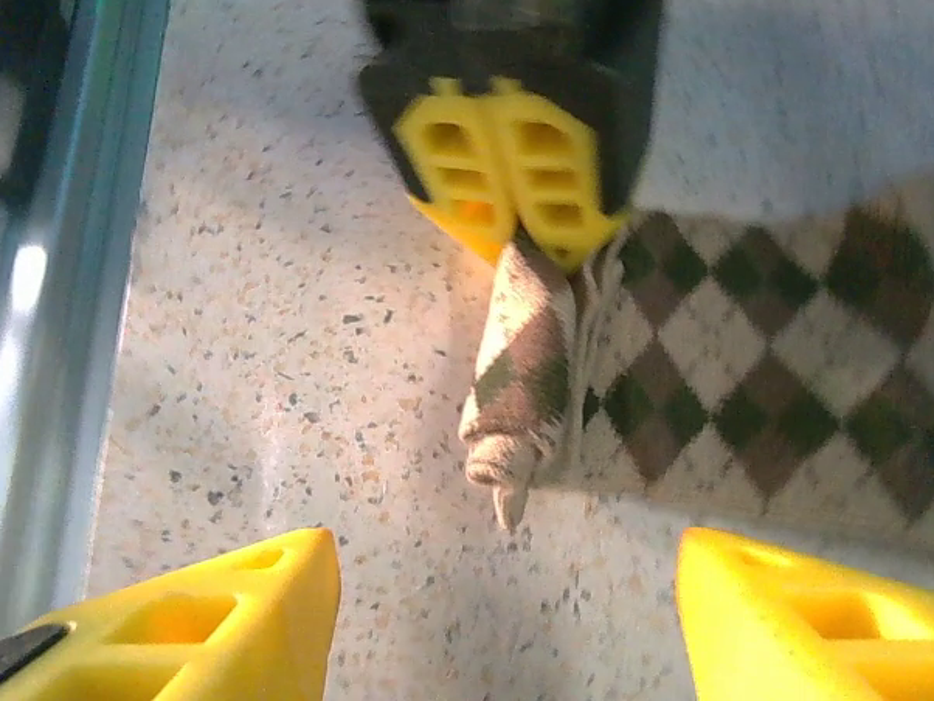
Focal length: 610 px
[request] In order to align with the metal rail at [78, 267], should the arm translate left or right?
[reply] left
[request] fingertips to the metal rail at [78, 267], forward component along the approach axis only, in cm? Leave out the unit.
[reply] 10.6
